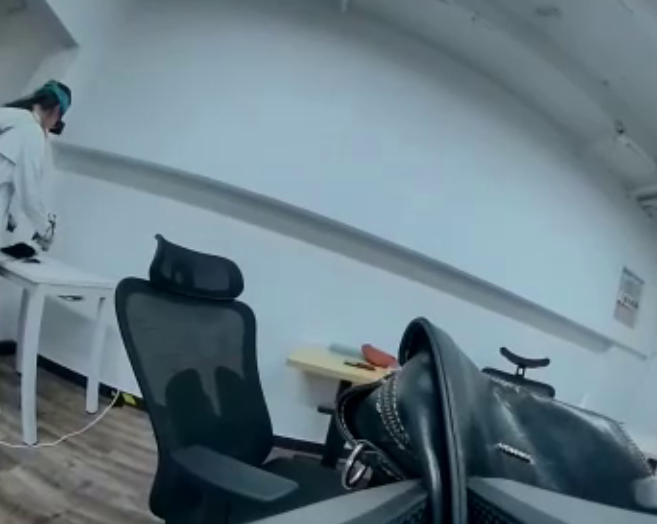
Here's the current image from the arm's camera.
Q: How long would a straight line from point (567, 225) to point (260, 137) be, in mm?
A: Roughly 2262 mm.
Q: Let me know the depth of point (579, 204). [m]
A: 1.840 m.
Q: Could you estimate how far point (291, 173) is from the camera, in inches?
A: Roughly 71.6 in.
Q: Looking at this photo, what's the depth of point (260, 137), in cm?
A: It's 185.5 cm away.
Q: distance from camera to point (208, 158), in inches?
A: It's roughly 72.2 in from the lens.
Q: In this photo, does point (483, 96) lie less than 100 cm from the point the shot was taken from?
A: No.
